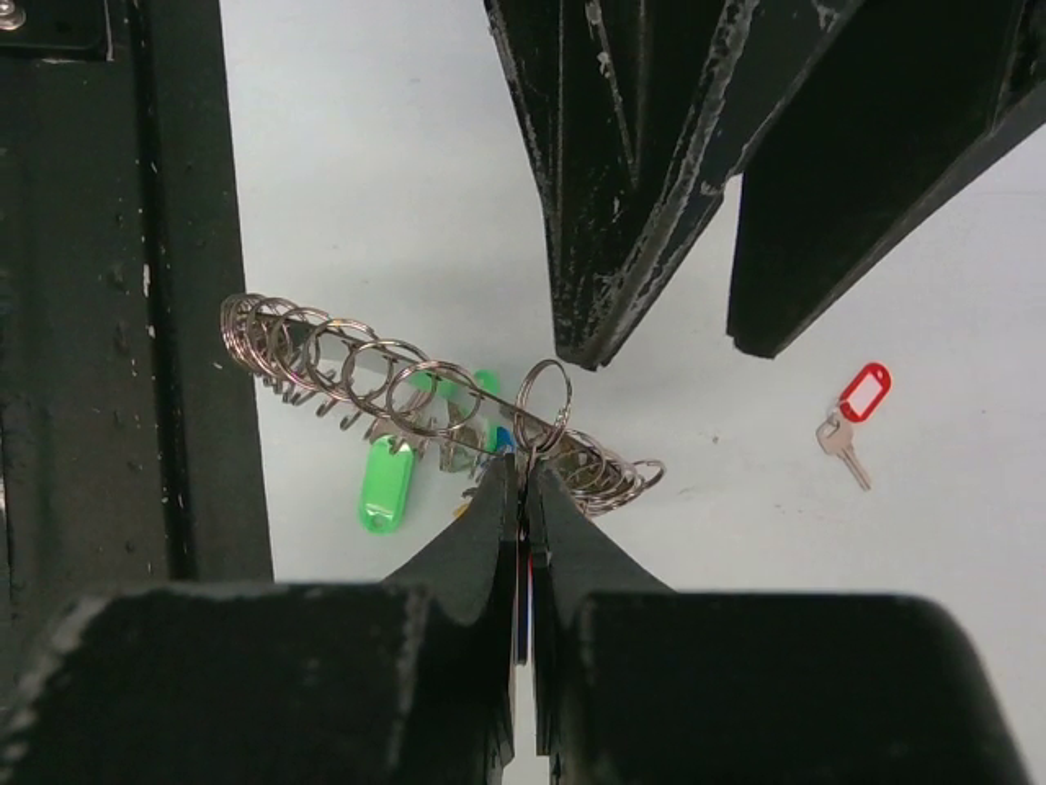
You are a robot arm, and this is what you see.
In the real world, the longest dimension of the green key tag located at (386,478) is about 40 millimetres.
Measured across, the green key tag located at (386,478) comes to 22 millimetres.
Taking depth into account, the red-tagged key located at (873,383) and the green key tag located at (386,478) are 315 millimetres apart.
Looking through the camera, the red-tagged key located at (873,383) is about 414 millimetres away.
